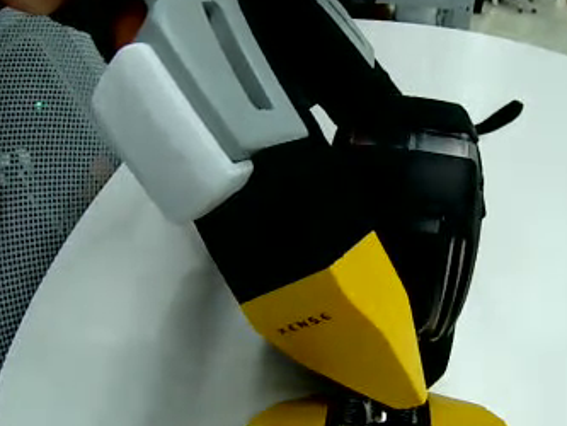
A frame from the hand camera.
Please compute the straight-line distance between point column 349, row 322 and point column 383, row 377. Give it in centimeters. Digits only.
2.0

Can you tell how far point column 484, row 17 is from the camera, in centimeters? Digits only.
237.1

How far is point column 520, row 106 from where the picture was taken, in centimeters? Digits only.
24.5

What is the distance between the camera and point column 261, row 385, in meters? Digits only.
0.139

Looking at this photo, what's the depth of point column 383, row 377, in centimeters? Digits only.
7.6

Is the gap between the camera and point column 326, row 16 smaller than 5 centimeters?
no

